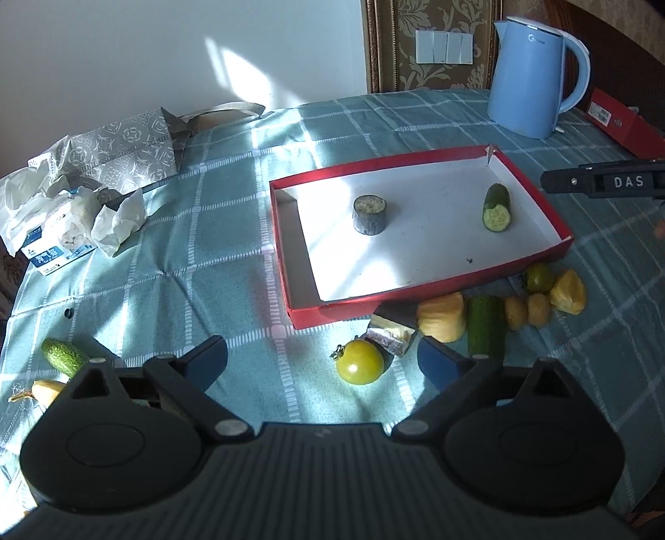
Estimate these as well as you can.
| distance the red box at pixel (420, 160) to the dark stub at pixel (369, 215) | 0.138 metres. |
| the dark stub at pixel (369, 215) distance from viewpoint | 0.303 metres. |
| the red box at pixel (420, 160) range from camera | 0.374 metres. |
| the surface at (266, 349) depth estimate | 0.254 metres. |
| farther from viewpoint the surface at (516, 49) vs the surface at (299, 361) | The surface at (516, 49). |
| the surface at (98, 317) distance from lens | 0.295 metres. |
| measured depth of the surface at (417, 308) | 0.255 metres. |
